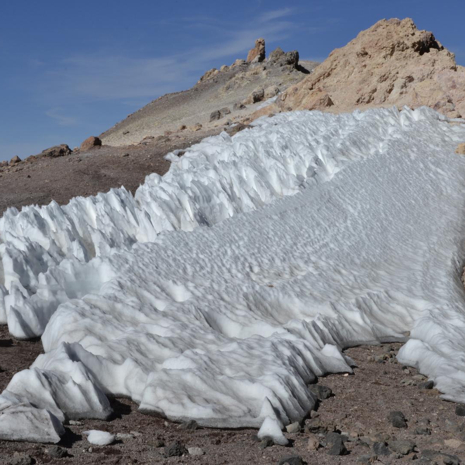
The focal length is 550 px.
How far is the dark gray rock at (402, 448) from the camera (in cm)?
400.8
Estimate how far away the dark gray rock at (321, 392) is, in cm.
506.2
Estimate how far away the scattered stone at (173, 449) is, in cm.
388.5
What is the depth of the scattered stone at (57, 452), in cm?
372.7
